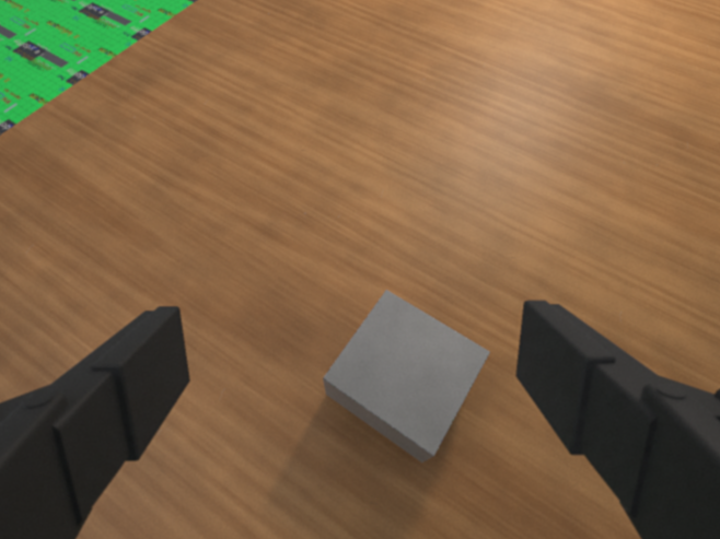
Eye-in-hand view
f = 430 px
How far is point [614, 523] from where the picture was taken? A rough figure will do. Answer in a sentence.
That's 8 inches.
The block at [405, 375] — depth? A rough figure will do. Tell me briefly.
Around 8 inches.
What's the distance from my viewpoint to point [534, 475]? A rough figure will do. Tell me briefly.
Approximately 8 inches.
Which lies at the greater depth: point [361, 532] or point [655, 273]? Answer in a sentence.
Point [655, 273] is deeper.
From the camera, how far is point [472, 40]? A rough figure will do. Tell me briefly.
Estimated at 15 inches.
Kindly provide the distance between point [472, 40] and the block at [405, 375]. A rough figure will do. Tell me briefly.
Looks like 13 inches.
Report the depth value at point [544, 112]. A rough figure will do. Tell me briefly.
Approximately 13 inches.
